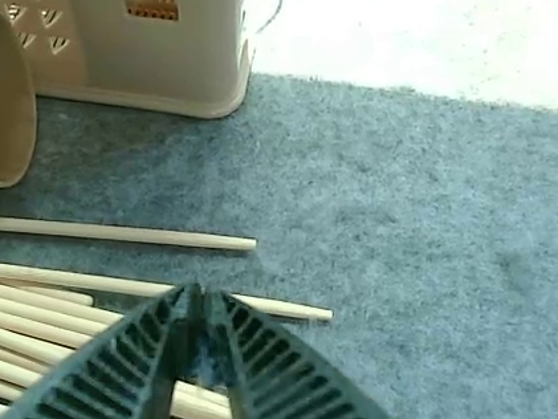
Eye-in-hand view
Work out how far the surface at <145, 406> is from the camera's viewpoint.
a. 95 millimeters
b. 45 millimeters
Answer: a
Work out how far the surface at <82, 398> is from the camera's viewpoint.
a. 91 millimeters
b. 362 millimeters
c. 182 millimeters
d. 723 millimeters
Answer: a
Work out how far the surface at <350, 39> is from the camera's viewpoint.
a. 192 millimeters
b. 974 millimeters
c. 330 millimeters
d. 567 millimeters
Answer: c
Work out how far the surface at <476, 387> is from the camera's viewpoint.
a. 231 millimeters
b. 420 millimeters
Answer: a
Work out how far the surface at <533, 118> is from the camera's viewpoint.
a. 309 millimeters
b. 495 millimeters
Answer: a
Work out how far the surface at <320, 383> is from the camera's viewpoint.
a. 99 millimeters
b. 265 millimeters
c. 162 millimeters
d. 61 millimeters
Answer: a
